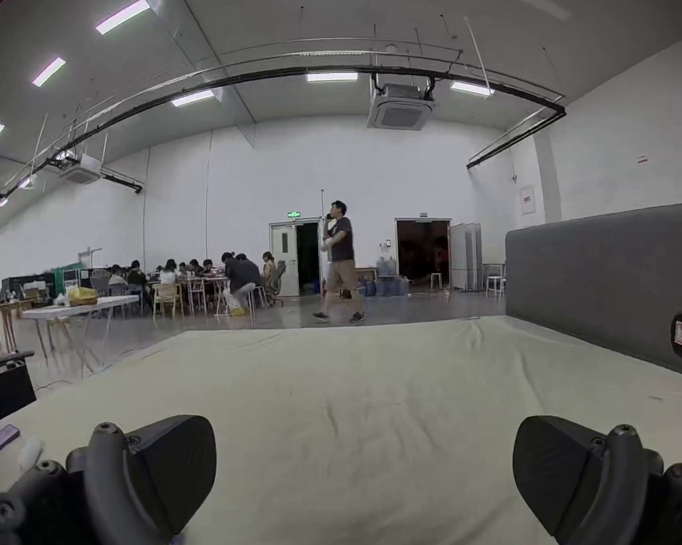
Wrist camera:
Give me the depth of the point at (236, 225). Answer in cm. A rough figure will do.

713

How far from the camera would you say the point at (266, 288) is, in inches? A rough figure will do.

221

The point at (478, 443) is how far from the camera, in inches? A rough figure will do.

15

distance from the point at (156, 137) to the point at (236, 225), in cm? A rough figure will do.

424

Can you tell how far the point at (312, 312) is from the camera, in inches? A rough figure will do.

188

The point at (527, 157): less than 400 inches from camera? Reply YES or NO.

YES

